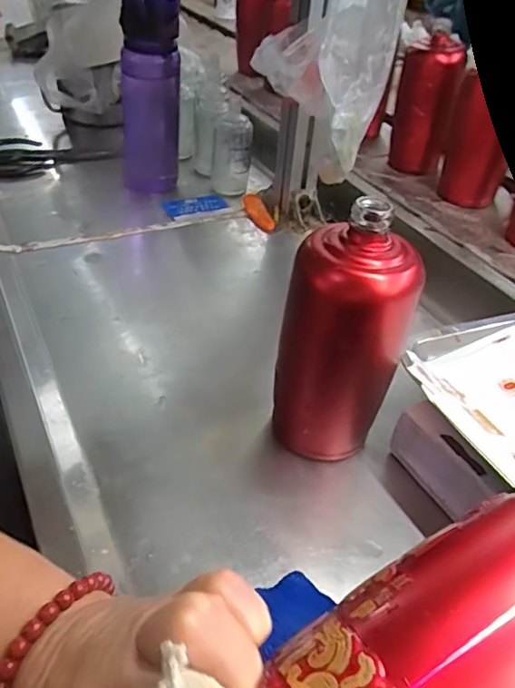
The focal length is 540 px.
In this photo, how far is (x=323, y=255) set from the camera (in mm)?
332

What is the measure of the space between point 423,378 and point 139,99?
524 millimetres

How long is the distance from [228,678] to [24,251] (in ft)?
1.765

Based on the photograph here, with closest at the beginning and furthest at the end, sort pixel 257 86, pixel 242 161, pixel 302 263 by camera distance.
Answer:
1. pixel 302 263
2. pixel 242 161
3. pixel 257 86

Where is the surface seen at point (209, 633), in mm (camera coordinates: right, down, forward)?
(-14, 88, 164)

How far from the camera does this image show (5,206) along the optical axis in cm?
68.3

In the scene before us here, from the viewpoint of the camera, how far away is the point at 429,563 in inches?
8.70

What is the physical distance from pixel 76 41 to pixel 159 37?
0.236m

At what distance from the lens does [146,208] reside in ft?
2.308

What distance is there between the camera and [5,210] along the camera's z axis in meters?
0.677

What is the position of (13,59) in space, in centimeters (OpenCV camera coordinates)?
(-53.4, -62.1, 117.6)

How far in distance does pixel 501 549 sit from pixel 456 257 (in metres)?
0.420

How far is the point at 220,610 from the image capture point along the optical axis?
6.72 inches

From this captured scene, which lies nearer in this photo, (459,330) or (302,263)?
(302,263)

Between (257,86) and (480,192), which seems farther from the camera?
(257,86)

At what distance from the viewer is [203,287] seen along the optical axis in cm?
68.6

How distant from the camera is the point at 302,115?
620mm

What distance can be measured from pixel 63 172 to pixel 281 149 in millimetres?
332

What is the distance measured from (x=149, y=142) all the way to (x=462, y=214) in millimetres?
430

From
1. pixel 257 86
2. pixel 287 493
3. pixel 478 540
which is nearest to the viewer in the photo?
pixel 478 540

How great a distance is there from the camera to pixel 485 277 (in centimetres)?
57.3

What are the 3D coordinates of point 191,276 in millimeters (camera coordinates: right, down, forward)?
(-82, -84, 670)
